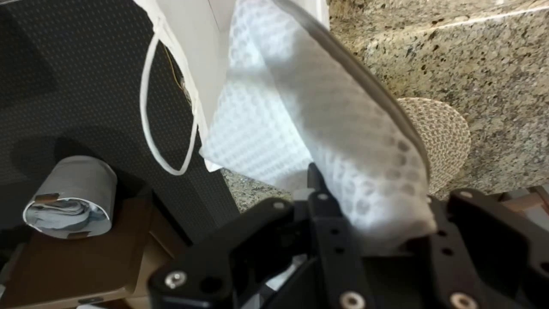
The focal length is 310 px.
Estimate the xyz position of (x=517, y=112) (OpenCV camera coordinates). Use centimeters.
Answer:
(45.9, -8.2, 60.1)

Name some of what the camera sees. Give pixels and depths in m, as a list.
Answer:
- white towel [317,107]: 0.130 m

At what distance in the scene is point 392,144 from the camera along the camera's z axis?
116 millimetres

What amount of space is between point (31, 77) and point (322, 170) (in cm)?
164.6

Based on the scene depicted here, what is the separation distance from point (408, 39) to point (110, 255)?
54.26 inches

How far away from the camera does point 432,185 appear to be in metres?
0.722

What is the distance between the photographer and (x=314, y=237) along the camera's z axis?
98 mm

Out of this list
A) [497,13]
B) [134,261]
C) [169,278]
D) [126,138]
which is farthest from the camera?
[126,138]

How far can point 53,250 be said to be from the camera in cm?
140.5

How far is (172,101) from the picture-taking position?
4.526 feet

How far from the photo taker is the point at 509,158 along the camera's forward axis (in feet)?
2.280

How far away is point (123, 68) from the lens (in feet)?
4.406

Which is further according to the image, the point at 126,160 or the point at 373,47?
the point at 126,160

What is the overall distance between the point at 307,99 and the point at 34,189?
6.947ft

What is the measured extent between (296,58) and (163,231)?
5.209 ft

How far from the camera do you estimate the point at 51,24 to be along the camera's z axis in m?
1.214

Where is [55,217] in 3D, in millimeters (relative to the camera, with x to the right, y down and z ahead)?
(-931, 265, 1327)

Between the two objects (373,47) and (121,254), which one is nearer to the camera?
(373,47)
